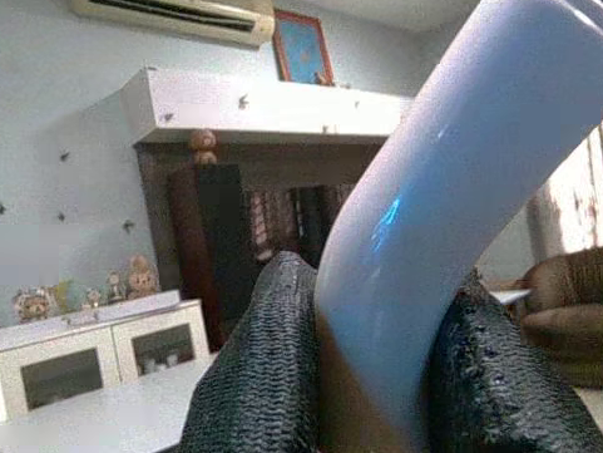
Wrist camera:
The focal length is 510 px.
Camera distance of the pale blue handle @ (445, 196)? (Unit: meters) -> 0.071 meters
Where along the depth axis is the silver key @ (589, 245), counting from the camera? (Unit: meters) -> I don't see a silver key.
